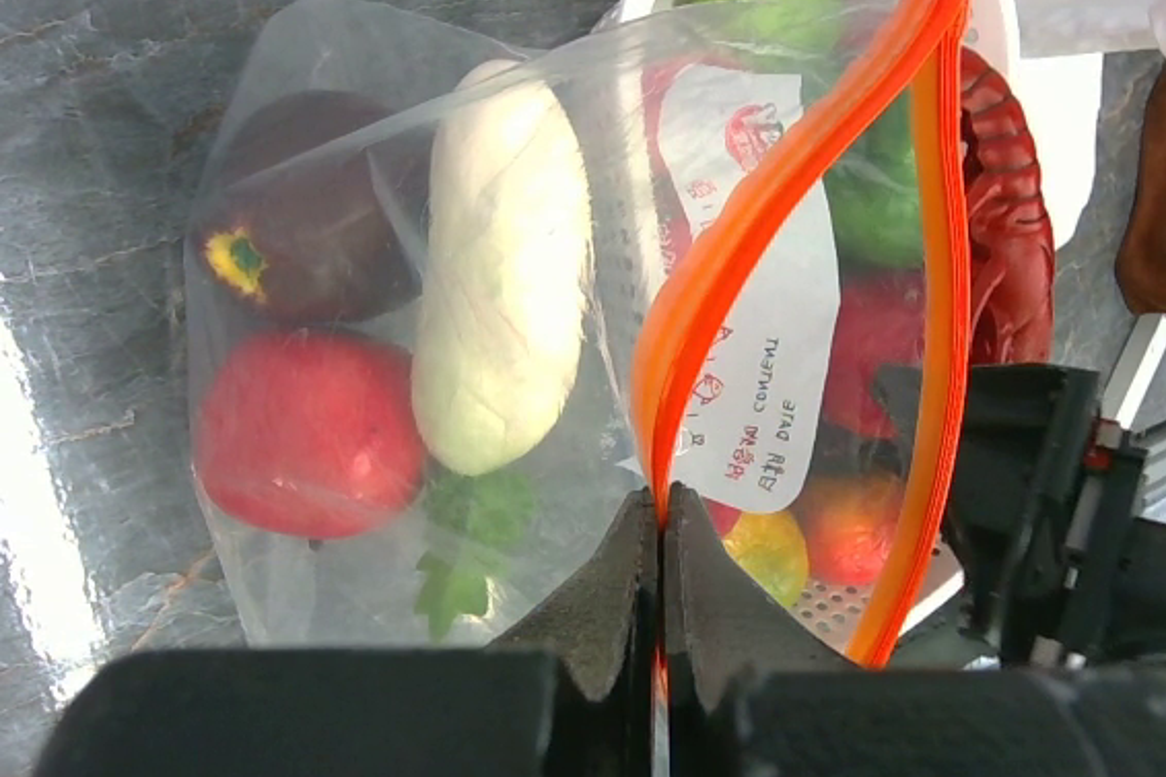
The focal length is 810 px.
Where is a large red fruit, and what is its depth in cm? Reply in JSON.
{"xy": [310, 450], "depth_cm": 26.0}
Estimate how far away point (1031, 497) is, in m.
0.261
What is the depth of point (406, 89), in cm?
32.4
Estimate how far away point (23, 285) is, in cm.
26.6
